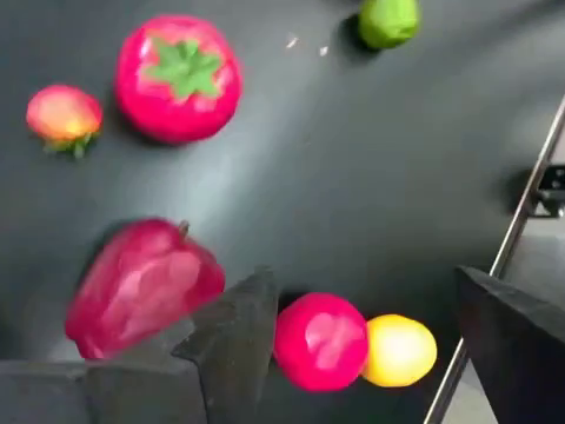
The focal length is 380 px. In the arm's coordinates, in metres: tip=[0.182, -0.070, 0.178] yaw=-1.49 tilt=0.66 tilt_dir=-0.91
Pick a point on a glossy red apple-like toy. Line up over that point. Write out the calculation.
Glossy red apple-like toy: pixel (155, 276)
Where the gripper would land: (204, 242)
Offset right in the picture ≈ -0.039 m
Offset up in the picture ≈ -0.012 m
Picture right, in the arm's axes = (cos(yaw), sin(yaw)) = (cos(-1.49), sin(-1.49)) = (0.081, -0.997)
Picture up, in the arm's axes = (-sin(yaw), cos(yaw)) = (0.997, 0.081)
Move = offset right × picture right + offset up × picture up = -0.039 × (0.081, -0.997) + (-0.012) × (0.997, 0.081) = (-0.015, 0.038) m
Goal = tip + move = (0.182, -0.070) + (-0.015, 0.038) = (0.167, -0.032) m
Distance to move = √((-0.015)² + 0.038²) = 0.041 m
Lined up already (within 0.02 m)? 0.041 ≥ 0.02, so no
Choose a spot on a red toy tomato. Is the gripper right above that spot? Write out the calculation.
Red toy tomato: pixel (179, 71)
Where the gripper would land: (204, 242)
Offset right in the picture ≈ -0.029 m
Offset up in the picture ≈ 0.094 m
Picture right, in the arm's axes = (cos(yaw), sin(yaw)) = (cos(-1.49), sin(-1.49)) = (0.081, -0.997)
Picture up, in the arm's axes = (-sin(yaw), cos(yaw)) = (0.997, 0.081)
Move = offset right × picture right + offset up × picture up = -0.029 × (0.081, -0.997) + 0.094 × (0.997, 0.081) = (0.091, 0.037) m
Goal = tip + move = (0.182, -0.070) + (0.091, 0.037) = (0.273, -0.033) m
Distance to move = √(0.091² + 0.037²) = 0.098 m
Lined up (within 0.02 m)? 0.098 ≥ 0.02, so no
